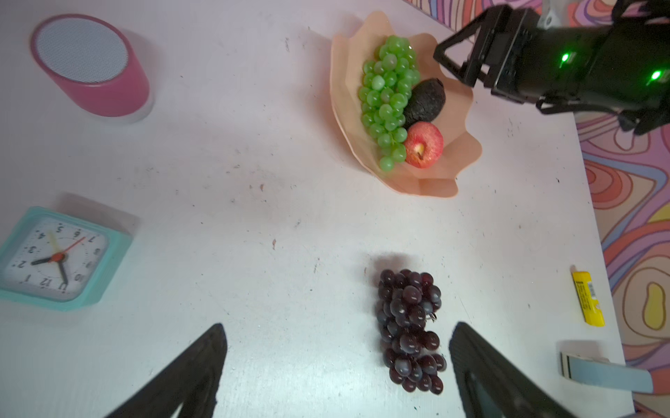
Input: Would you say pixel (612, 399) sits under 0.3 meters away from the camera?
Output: no
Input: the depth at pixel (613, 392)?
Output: 0.470 meters
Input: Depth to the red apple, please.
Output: 0.323 meters
